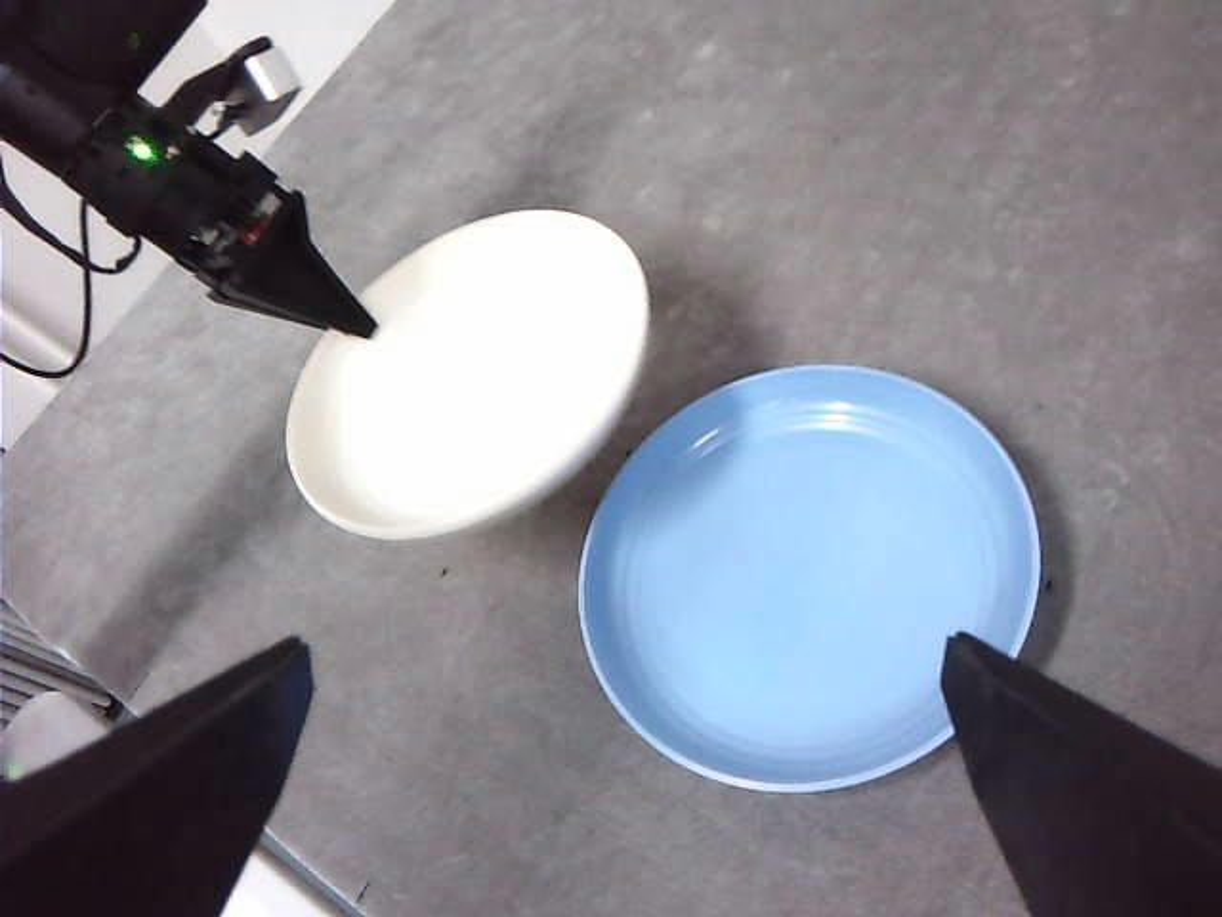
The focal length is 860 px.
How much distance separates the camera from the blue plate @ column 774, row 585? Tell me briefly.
That's 389 millimeters.
